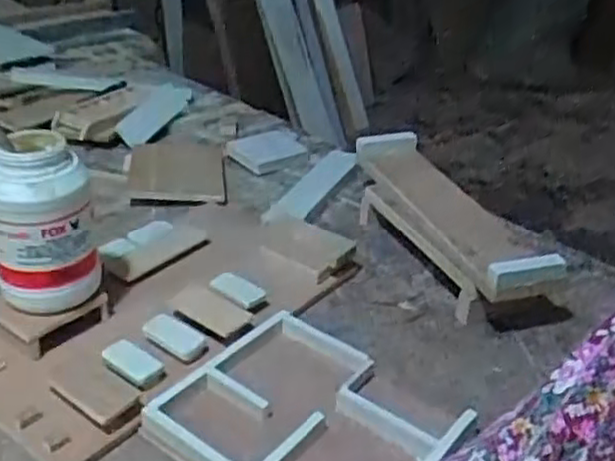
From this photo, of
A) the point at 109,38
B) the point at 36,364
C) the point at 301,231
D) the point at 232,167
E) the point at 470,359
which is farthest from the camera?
the point at 109,38

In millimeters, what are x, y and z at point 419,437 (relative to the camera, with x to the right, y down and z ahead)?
(97, 179, 636)

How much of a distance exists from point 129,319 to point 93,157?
58.2 centimetres

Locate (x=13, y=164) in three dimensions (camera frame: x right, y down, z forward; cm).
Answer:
(-27.0, -6.1, 65.6)

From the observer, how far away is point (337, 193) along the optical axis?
105.9 centimetres

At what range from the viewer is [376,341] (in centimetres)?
77.7

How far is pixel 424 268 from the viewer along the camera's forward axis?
902 millimetres

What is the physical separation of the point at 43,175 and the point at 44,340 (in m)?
0.17

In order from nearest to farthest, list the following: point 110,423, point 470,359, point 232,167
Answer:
point 110,423 < point 470,359 < point 232,167

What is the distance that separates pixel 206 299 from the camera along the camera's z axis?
77.7 centimetres

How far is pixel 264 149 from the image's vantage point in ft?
3.95

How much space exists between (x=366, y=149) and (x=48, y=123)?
0.64 metres

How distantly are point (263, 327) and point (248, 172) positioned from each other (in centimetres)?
41.9

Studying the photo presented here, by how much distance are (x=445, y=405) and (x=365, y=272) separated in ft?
0.75

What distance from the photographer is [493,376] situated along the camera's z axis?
0.74 meters

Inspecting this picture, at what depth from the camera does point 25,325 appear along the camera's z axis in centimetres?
70.5

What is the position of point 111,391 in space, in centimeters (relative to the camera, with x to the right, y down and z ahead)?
(-17.6, 14.5, 64.6)

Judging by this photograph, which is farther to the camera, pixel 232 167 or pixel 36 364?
pixel 232 167

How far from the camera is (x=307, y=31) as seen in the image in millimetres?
2515

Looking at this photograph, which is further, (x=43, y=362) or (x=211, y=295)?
(x=211, y=295)

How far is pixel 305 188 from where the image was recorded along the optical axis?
1.06 m

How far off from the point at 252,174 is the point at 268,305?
0.38 meters

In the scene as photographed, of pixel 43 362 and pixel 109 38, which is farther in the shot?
pixel 109 38
